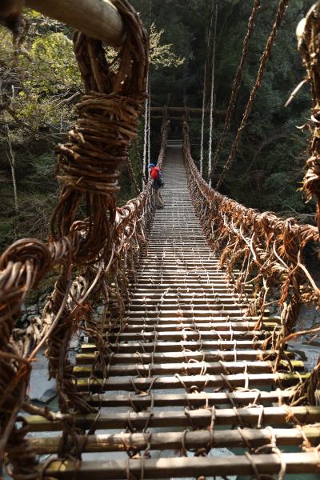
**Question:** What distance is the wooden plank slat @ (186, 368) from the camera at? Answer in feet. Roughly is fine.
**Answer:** 12

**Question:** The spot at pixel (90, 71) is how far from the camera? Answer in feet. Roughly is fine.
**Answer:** 10

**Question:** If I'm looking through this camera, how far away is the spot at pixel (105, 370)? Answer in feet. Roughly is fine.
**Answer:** 12

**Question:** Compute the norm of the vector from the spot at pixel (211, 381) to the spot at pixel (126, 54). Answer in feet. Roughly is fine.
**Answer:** 9

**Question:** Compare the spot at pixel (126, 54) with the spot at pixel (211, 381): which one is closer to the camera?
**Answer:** spot at pixel (126, 54)

